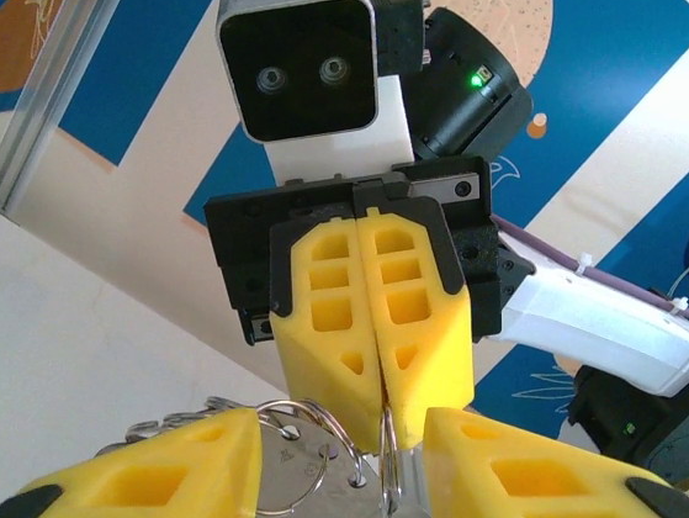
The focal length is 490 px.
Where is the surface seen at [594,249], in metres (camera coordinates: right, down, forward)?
(0.369, -0.014, 0.719)

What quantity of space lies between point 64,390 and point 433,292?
1.714 feet

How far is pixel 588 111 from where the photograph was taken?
0.65 metres

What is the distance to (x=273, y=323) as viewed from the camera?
0.12 metres

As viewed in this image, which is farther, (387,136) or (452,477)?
(387,136)

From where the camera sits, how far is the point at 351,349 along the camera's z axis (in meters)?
0.11

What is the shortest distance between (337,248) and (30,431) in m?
0.46

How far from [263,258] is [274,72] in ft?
0.21

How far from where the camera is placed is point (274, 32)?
0.13 meters

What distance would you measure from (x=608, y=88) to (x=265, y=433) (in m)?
0.70

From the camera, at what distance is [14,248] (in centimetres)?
62.1

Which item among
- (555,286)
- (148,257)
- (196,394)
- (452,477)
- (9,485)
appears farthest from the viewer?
(148,257)

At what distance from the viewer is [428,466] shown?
0.09 m

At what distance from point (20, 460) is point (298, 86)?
46.4 cm

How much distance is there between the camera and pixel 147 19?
623 mm

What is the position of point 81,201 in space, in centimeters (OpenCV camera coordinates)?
(-39.5, -8.6, 71.6)

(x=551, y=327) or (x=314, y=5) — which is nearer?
(x=314, y=5)

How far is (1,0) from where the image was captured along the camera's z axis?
0.49m

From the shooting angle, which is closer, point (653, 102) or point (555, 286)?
point (555, 286)

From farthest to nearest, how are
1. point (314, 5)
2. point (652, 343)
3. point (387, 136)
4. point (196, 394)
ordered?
1. point (196, 394)
2. point (652, 343)
3. point (387, 136)
4. point (314, 5)

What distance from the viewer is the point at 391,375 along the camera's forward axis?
0.11 meters

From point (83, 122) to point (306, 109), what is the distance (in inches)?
25.89

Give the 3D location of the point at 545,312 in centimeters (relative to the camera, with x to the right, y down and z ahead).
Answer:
(12.3, 3.3, 29.9)
